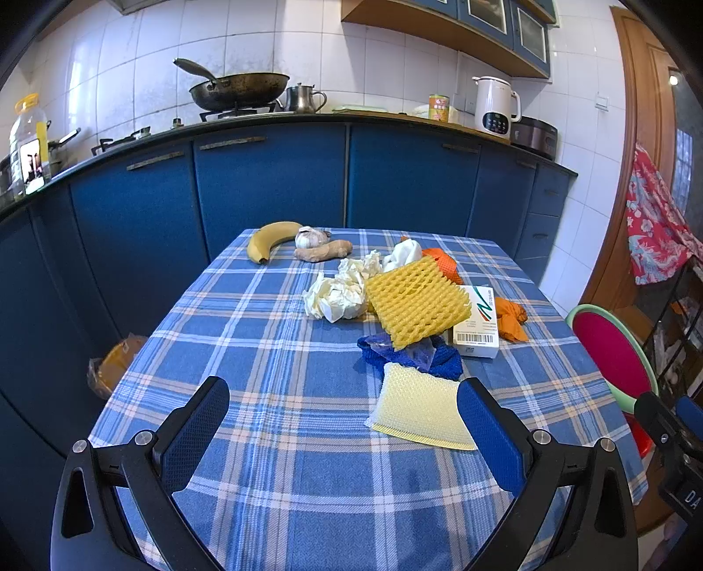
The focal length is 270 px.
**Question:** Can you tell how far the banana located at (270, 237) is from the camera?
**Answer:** Approx. 440 mm.

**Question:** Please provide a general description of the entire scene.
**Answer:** The photo shows a kitchen with dark blue cabinets, white wall tiles, and a counter holding cookware and appliances. In the foreground, the open jaws of a gripper extend over a table covered with a blue plaid cloth. Assorted items lie on the table, including a banana, crumpled white material, a white box, and yellow cleaning pads.

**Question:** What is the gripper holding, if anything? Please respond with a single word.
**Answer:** Nothing

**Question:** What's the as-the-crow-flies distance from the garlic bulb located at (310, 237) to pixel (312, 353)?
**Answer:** Approx. 226 mm.

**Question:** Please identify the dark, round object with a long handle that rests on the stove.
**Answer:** It is a frying pan.

